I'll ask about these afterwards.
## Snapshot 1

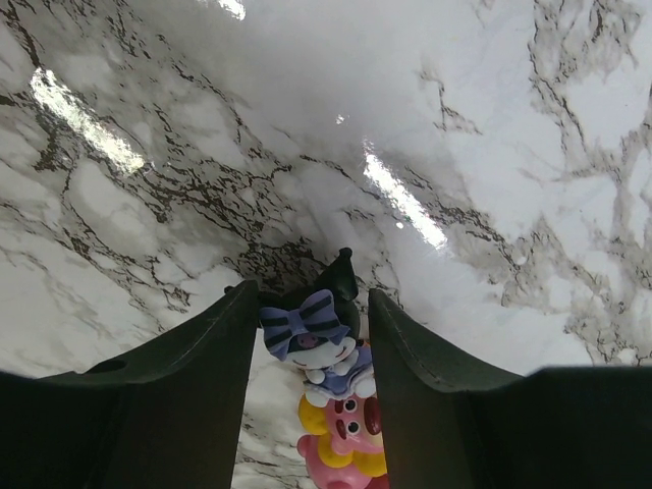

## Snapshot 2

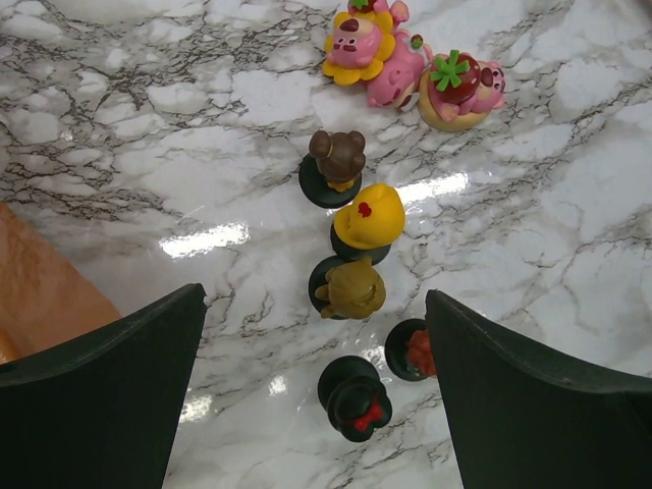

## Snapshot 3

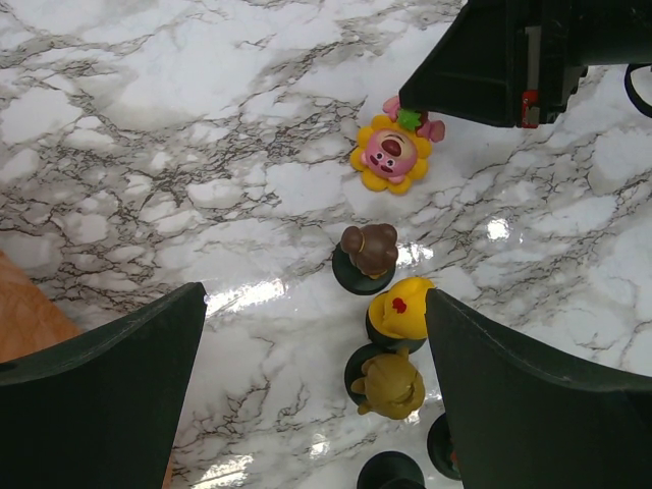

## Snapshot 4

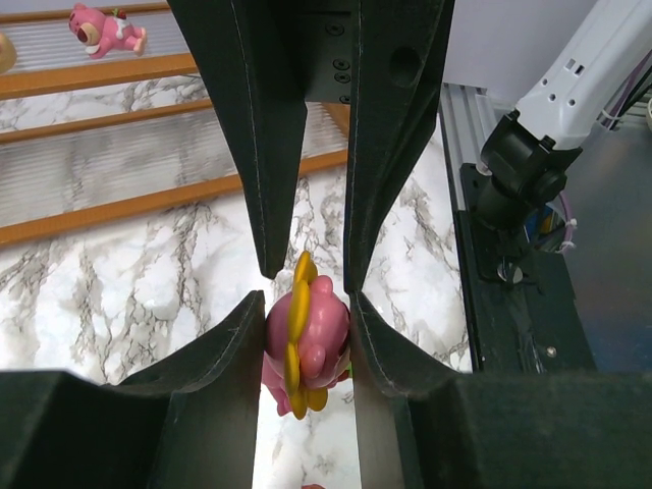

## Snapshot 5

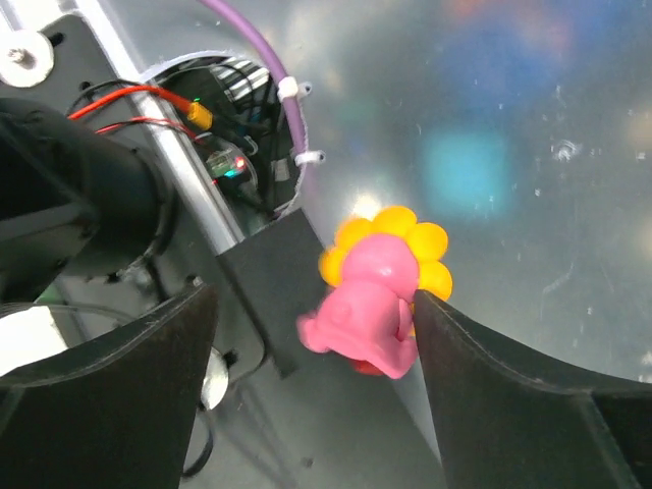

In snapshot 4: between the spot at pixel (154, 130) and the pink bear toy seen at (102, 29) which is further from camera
The spot at pixel (154, 130).
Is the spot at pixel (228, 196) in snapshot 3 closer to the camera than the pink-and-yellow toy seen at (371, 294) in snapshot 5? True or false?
False.
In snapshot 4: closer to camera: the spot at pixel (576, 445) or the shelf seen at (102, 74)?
The spot at pixel (576, 445).
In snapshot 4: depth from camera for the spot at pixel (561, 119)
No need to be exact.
About 37 cm.
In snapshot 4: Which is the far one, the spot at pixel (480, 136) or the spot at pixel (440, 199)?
The spot at pixel (480, 136).
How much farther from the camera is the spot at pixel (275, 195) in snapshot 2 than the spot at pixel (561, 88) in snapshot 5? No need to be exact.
11 cm.
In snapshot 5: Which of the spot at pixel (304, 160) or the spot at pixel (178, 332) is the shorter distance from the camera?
The spot at pixel (178, 332).
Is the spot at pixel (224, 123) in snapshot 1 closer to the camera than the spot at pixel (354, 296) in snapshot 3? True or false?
True.
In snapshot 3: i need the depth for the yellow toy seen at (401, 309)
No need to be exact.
About 23 cm.
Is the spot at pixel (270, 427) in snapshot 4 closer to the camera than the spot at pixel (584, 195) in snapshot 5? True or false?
False.
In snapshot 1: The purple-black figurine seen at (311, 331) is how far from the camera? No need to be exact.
About 14 cm.
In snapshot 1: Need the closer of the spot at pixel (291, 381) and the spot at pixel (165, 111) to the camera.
The spot at pixel (165, 111).
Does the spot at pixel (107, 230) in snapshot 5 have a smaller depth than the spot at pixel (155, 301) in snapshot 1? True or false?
True.
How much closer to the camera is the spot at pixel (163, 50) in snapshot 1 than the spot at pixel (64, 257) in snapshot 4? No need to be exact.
30 cm.
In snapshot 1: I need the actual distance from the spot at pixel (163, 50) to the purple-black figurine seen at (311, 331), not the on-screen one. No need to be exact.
About 10 cm.
